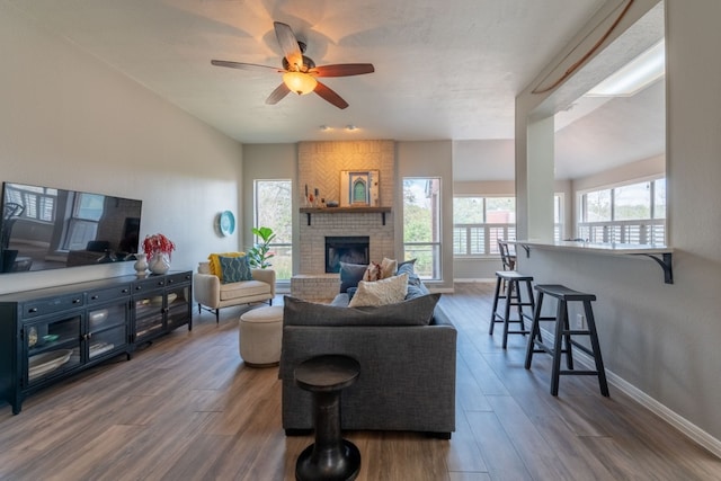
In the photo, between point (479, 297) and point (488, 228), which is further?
point (488, 228)

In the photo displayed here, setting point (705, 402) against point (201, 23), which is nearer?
point (705, 402)

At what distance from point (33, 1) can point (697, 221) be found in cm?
469

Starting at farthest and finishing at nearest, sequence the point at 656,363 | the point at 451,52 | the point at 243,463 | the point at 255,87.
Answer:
the point at 255,87
the point at 451,52
the point at 656,363
the point at 243,463

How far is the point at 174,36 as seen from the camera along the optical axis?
260cm

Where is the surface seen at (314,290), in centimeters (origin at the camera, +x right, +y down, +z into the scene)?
(-83, 90, 545)

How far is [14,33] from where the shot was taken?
2303 mm

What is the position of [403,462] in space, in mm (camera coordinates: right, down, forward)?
(231, 1183, 1603)

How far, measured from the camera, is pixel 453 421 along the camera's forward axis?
5.77 feet

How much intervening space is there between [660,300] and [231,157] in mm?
6015

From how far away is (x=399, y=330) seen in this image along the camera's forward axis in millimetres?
1789

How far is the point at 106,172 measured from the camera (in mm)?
3090

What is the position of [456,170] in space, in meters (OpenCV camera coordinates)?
(2.15, -1.56, 6.71)

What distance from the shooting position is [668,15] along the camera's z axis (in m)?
1.88

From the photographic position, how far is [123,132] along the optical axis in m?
3.29

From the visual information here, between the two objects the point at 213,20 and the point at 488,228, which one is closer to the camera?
the point at 213,20

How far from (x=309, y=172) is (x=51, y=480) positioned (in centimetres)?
498

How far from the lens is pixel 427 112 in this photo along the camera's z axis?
4.33m

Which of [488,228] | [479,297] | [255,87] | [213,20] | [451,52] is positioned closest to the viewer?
[213,20]

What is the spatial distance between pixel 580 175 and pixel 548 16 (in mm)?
5387

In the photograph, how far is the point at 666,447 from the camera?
1.70m

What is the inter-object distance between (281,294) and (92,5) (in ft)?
15.0

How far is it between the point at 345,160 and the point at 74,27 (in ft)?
12.7
